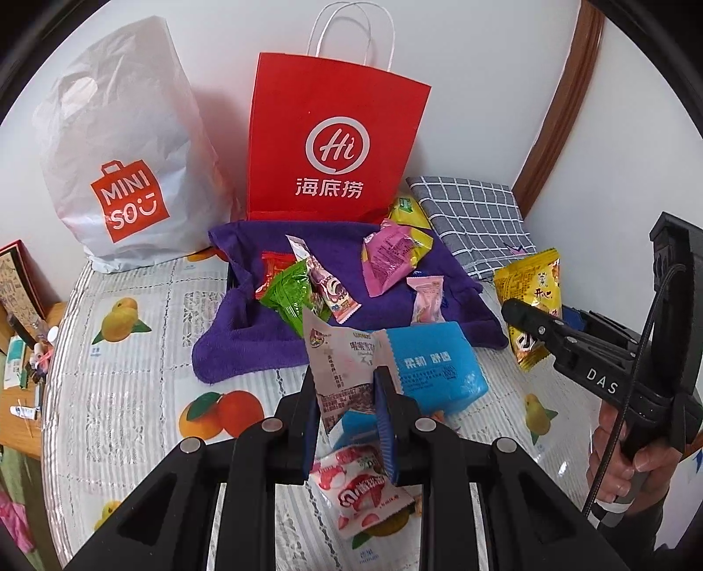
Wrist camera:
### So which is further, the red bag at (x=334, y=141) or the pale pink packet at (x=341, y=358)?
The red bag is farther.

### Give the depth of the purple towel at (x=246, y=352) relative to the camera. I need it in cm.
Roughly 22.9 cm.

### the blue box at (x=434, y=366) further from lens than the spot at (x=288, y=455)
Yep.

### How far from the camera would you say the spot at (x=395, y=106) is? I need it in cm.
Around 27.9 cm.

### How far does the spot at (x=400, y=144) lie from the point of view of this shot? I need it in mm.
It's about 327 mm away.

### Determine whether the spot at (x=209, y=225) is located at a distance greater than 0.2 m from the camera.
Yep.

